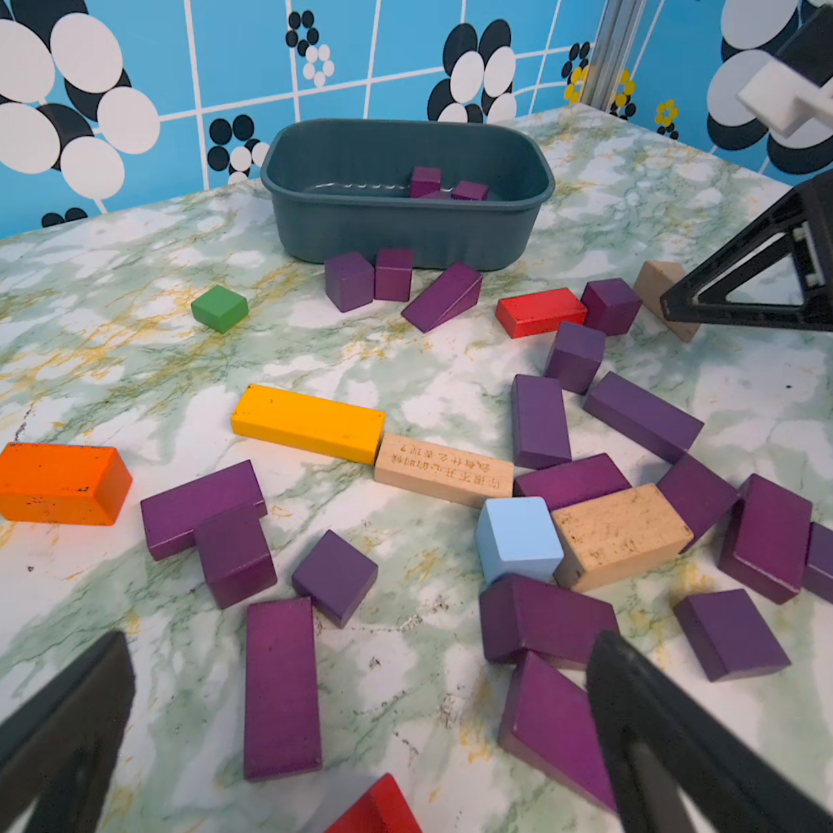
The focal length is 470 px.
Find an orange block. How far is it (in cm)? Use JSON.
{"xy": [46, 484], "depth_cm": 23.3}
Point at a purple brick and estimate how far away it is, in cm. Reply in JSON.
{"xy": [727, 632], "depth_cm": 20.4}
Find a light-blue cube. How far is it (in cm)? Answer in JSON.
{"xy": [518, 542], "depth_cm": 21.5}
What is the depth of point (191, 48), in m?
0.444
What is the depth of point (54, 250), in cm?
42.9
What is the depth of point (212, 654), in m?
0.211
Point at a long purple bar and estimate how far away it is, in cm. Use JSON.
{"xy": [195, 501], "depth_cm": 24.5}
